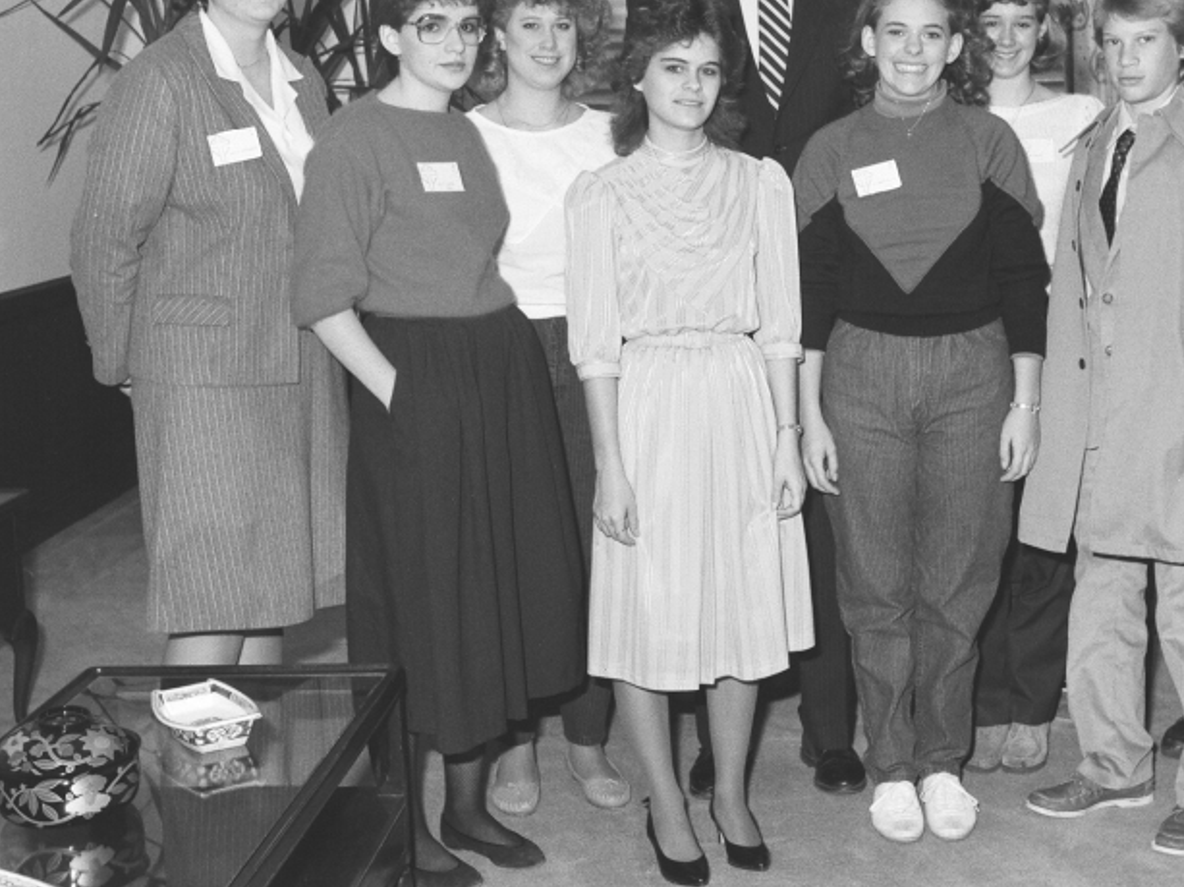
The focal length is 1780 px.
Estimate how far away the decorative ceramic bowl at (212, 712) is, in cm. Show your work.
Endpoints: (153, 712), (261, 713)
Real size ~ 15.2 cm
Size in pixels = sqrt((261 - 153)**2 + (713 - 712)**2) = 108 px
Distance from the camera = focal length * real size / size in pixels = 1780 * 15.2 / 108 = 250.5 cm
